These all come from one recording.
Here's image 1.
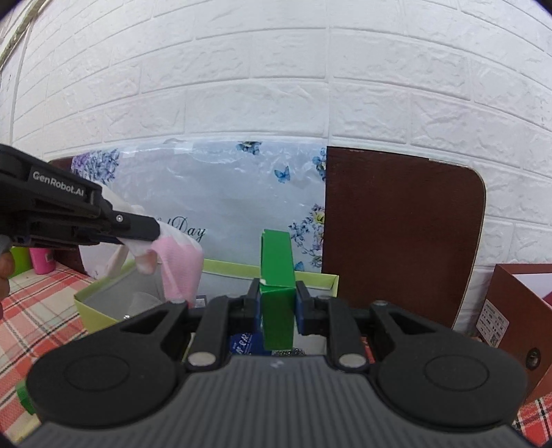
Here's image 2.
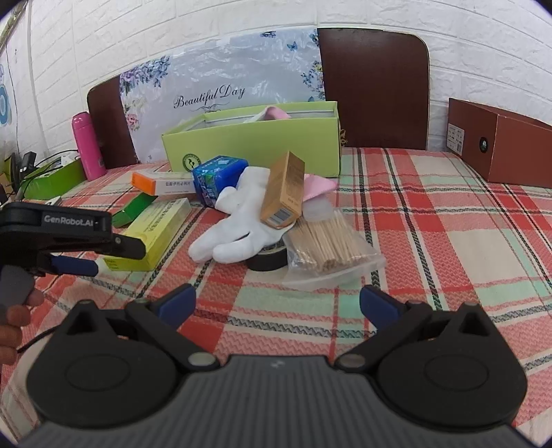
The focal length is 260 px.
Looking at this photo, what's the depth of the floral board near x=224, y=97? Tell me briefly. About 18.6 inches from the camera.
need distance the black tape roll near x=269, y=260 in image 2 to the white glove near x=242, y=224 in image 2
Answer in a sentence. My estimate is 1.7 inches.
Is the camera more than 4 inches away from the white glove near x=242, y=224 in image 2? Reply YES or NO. YES
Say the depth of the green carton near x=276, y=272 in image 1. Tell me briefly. Estimated at 5.3 inches.
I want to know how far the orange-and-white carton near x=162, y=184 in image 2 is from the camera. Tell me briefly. 11.3 inches from the camera.
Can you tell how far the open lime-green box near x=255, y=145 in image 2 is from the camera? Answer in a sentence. It's about 13.8 inches away.
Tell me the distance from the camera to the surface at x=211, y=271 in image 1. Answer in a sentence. I'd estimate 13.1 inches.
